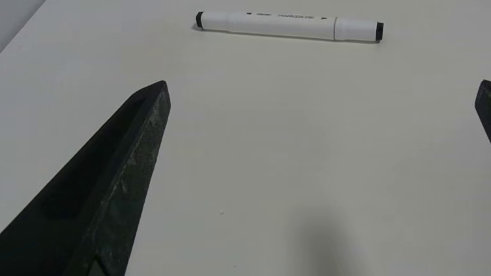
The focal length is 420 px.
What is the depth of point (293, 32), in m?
0.37
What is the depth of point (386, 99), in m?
0.31
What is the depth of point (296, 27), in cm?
37.3
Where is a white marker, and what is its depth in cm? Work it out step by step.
Pixel: (288, 26)
Opposite edges: (195, 20), (383, 32)
Span in the image = sqrt((383 - 195)**2 + (32 - 20)**2) = 188 px
Real span ~ 17.2 cm
Depth = focal length * real span / span in the image = 420 * 17.2 / 188 = 38.4 cm
